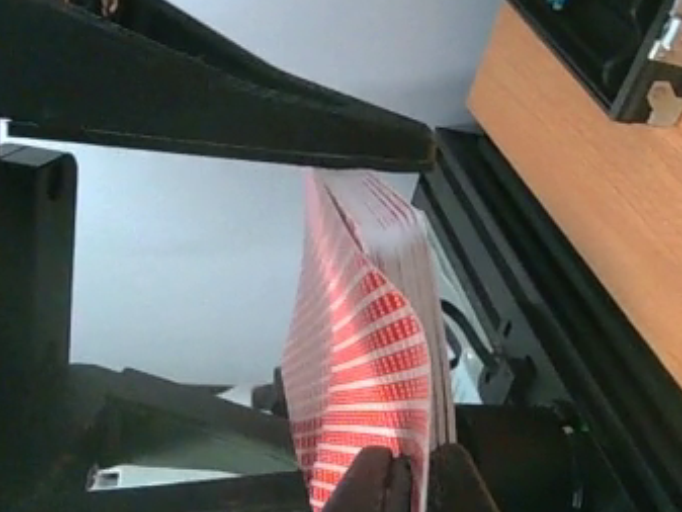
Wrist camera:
- When you look at this picture and think about how far things are from the camera, which would you say is nearer, the point at (9, 69) or the point at (482, 349)?
- the point at (9, 69)
- camera to the point at (474, 245) distance pls
Report lengths in cm.
- about 52.6 centimeters
- Measure how far the point at (9, 69) and the point at (67, 417) are from each other. Report lengths in cm.
- about 8.2 centimeters
